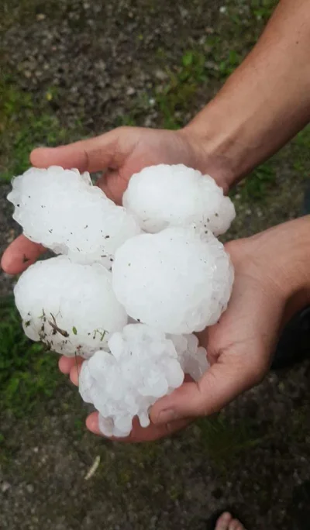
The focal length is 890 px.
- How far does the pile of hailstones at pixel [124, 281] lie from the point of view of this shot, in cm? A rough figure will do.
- I'd estimate 54 cm.
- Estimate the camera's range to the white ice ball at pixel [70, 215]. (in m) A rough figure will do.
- 0.56 m from the camera.
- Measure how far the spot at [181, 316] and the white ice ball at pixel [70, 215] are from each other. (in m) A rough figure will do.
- Best guess: 0.10 m.
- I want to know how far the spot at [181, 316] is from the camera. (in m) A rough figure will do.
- That's 0.53 m.
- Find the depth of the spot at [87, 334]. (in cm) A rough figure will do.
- Its depth is about 55 cm.
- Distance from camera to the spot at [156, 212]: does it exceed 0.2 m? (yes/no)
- yes
